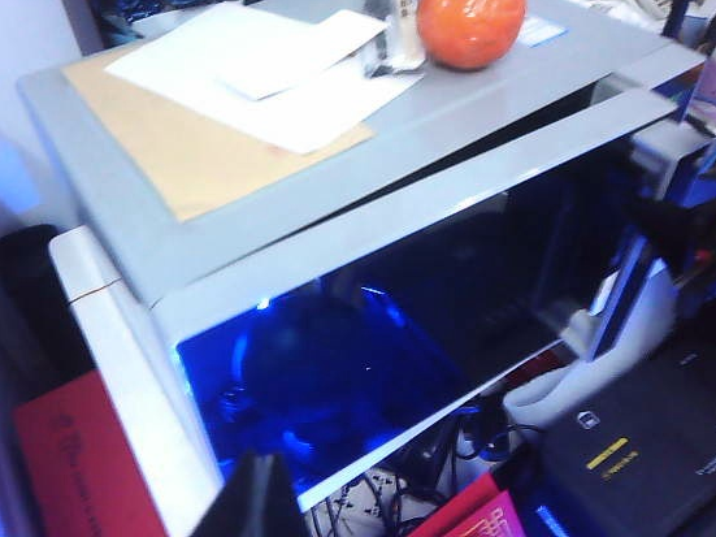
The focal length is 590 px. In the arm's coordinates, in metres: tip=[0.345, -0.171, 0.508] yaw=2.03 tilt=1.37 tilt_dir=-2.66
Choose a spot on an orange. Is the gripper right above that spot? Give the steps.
Orange: at (472, 12)
Where the gripper would land: below the image
Offset right in the image ≈ 0.101 m
Offset up in the image ≈ 0.356 m
Image right, in the arm's axes = (cos(yaw), sin(yaw)) = (cos(2.03), sin(2.03)) = (-0.443, 0.896)
Image up, in the arm's axes = (-sin(yaw), cos(yaw)) = (-0.896, -0.443)
Move = offset right × image right + offset up × image up = 0.101 × (-0.443, 0.896) + 0.356 × (-0.896, -0.443) = (-0.364, -0.067) m
Target = tip + move = (0.345, -0.171) + (-0.364, -0.067) = (-0.019, -0.238) m
Length of the move = √((-0.364)² + (-0.067)²) = 0.370 m
Lined up (within 0.02 m)? 0.370 ≥ 0.02, so no
